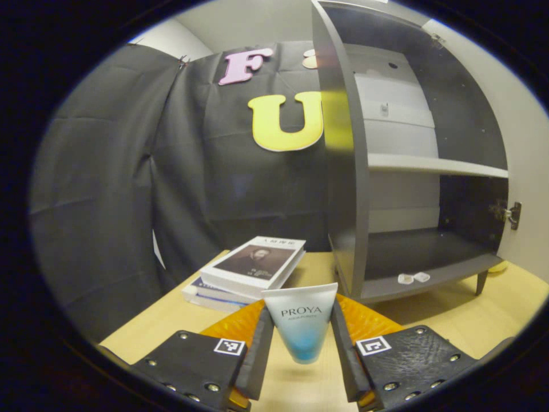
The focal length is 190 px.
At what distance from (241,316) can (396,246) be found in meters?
0.383

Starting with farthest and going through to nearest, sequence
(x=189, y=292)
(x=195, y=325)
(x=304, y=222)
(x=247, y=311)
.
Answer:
(x=304, y=222) → (x=189, y=292) → (x=195, y=325) → (x=247, y=311)

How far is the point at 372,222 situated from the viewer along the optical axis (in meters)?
0.442

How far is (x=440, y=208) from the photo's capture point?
398 mm

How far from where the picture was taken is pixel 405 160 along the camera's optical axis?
0.178 m

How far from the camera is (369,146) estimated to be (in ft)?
1.473

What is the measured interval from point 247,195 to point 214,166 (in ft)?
0.685

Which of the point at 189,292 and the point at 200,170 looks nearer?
the point at 189,292

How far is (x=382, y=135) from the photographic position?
435 mm

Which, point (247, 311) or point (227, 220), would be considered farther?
point (227, 220)

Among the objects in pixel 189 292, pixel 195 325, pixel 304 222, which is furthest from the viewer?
pixel 304 222

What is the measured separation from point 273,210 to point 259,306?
1.970 ft

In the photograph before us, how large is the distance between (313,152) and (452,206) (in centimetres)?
54.1

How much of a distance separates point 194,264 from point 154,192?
1.445 feet

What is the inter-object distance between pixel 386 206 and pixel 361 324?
45.1 centimetres

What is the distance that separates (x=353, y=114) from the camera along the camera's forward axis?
0.172m

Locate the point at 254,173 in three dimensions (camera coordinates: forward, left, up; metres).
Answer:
(0.710, 0.082, 0.147)

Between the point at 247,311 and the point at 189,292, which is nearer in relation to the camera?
the point at 247,311

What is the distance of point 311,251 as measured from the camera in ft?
2.343

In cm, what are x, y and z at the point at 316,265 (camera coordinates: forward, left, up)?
(56.8, -13.6, -22.7)

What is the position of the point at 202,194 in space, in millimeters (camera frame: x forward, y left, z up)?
(757, 319, 58)

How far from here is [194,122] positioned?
2.450 ft

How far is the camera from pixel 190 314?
342mm
